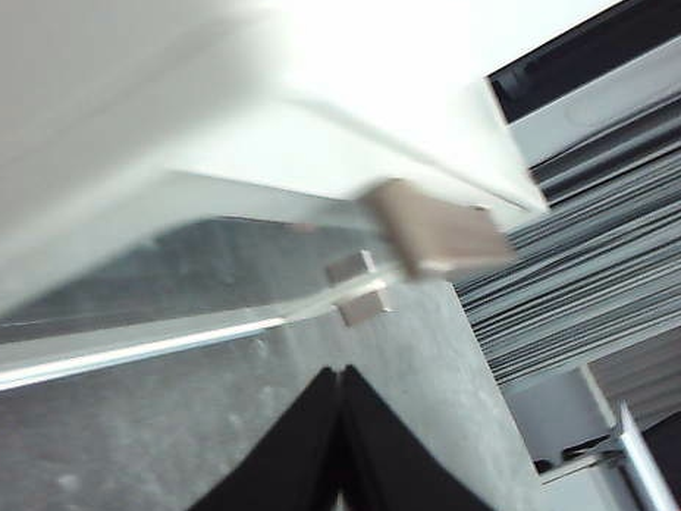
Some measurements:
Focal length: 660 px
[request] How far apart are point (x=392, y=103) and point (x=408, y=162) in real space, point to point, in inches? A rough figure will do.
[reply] Estimated: 1 inch.
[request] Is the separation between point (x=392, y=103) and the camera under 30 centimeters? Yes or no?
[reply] yes
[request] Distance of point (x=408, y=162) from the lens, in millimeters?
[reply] That's 163 millimeters.
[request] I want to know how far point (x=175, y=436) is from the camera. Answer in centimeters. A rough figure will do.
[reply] It's roughly 35 centimeters from the lens.
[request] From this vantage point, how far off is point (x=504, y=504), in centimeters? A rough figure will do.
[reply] I'd say 78 centimeters.
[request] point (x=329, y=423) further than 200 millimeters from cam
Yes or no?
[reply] no
